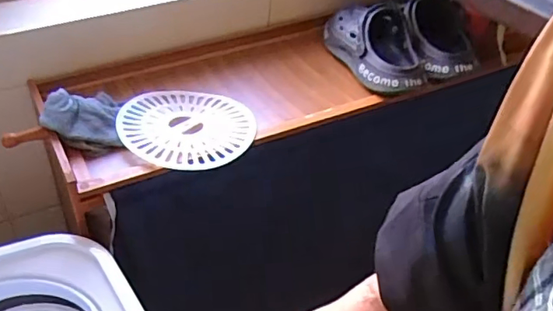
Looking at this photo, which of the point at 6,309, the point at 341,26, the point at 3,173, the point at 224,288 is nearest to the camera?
the point at 6,309

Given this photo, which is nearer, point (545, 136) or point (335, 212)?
point (545, 136)

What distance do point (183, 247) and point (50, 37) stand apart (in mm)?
436

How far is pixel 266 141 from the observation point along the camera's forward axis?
86.9 centimetres

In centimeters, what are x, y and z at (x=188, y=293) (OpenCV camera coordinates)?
(-13.6, 21.3, 78.9)

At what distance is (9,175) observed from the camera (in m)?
0.999

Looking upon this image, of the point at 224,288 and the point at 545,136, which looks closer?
the point at 545,136

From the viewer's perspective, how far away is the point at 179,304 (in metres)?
0.784

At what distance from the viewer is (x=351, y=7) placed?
1.158 metres

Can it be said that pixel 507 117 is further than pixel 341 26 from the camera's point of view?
No

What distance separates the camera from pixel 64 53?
2.981 ft

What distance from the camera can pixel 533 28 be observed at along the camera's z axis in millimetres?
901

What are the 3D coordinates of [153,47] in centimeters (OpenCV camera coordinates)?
(-23.8, -20.8, 100.0)

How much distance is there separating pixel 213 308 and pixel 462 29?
0.672m

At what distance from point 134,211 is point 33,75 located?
349 mm

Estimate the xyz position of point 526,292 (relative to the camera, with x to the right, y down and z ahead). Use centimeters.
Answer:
(11.1, 6.2, 25.4)

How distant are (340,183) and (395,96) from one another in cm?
20.1

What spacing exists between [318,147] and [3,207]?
661 mm

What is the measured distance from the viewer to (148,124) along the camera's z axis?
33.38 inches

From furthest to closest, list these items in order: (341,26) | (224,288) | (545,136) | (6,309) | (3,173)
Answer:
(341,26), (3,173), (224,288), (6,309), (545,136)

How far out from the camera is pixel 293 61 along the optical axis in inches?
41.57

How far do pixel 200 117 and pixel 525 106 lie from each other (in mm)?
687

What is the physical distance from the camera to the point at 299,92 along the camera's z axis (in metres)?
0.994
